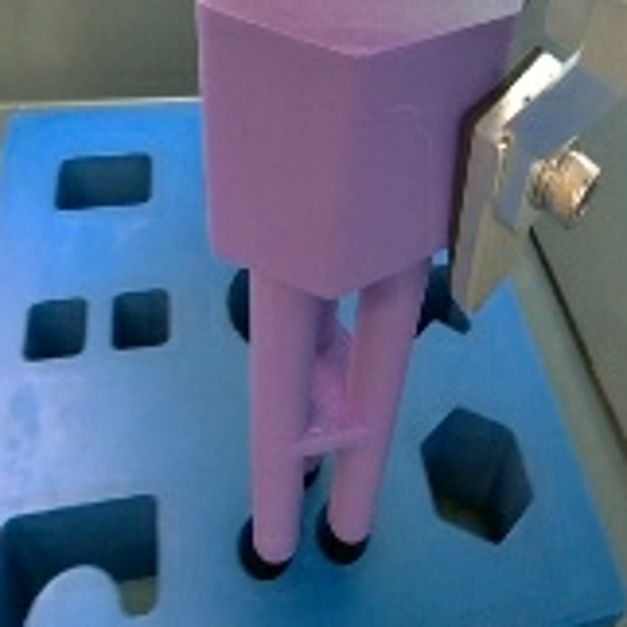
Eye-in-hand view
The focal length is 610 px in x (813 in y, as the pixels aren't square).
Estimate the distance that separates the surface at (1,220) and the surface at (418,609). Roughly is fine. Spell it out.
twenty-two centimetres

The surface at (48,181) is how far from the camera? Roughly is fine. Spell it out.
twenty-nine centimetres

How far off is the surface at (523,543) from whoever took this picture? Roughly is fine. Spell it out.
twenty-one centimetres

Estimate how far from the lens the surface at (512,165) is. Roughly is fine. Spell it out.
eleven centimetres

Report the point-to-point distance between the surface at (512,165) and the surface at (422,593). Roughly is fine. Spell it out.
thirteen centimetres

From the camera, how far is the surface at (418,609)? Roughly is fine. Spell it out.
twenty centimetres

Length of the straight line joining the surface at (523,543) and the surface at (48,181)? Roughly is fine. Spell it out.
twenty-four centimetres

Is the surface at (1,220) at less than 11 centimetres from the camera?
no

